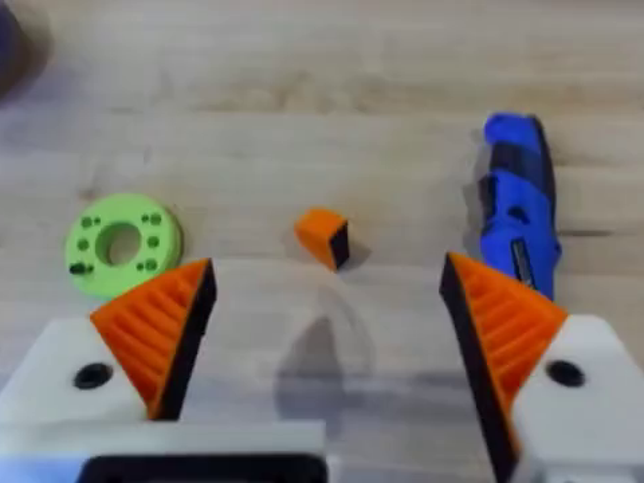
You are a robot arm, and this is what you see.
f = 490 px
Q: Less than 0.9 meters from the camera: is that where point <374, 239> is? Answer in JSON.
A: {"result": true}
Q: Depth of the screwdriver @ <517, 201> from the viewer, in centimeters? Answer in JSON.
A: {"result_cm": 35.4}
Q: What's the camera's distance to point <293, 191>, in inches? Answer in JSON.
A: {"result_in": 16.2}
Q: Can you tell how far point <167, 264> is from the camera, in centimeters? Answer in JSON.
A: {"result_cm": 38.2}
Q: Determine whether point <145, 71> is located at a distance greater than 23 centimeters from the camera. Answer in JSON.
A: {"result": true}
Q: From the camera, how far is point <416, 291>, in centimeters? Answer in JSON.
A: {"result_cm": 37.8}
